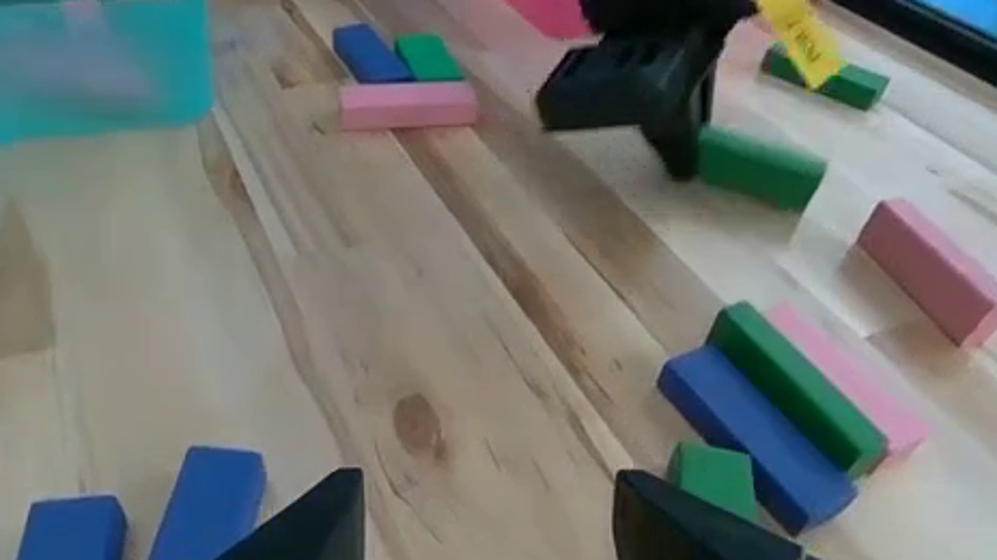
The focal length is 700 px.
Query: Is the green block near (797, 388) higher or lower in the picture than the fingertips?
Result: higher
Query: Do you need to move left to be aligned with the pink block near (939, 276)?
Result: nope
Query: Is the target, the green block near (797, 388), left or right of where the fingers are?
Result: right
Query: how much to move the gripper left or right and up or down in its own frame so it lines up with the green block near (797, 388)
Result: right by 11.5 cm, down by 3.5 cm
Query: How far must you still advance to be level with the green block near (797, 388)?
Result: approx. 13.4 cm
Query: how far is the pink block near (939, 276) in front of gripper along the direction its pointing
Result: approx. 20.5 cm
